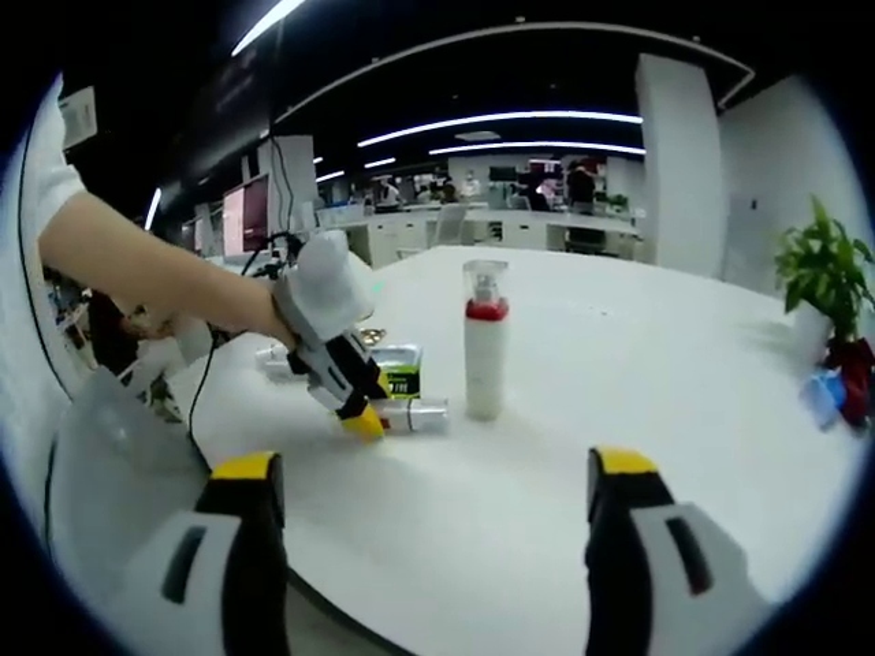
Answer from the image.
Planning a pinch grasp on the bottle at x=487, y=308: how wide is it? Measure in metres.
0.038 metres
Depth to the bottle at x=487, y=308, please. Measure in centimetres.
25.2 centimetres
